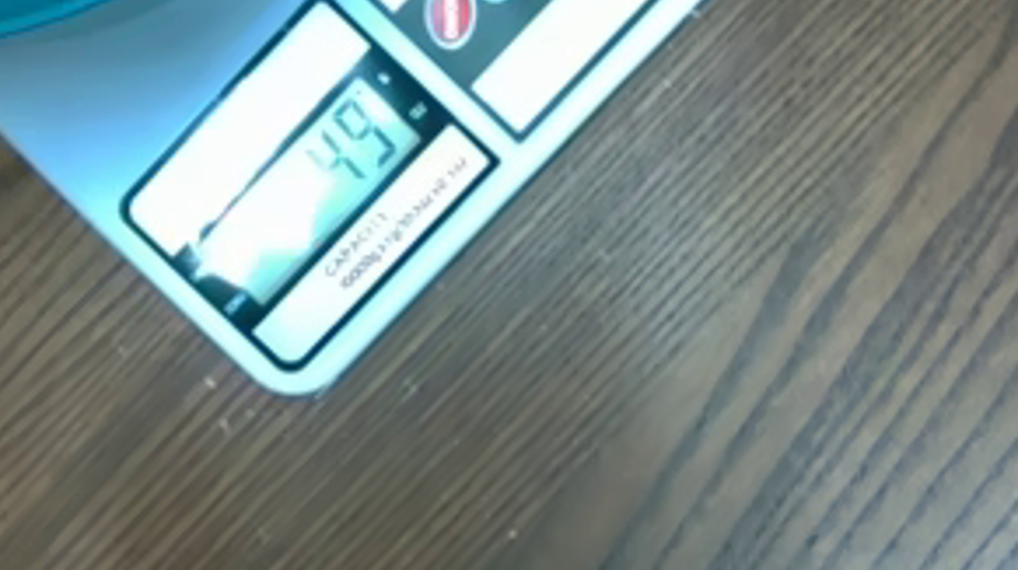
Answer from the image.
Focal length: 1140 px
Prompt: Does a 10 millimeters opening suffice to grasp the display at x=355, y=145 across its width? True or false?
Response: False

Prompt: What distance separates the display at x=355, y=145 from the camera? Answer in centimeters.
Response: 25.4

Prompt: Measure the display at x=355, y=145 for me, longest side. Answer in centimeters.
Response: 5.3

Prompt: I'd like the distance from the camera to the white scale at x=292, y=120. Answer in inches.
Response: 10.0

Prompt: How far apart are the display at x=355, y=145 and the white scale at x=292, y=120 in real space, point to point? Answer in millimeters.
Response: 15

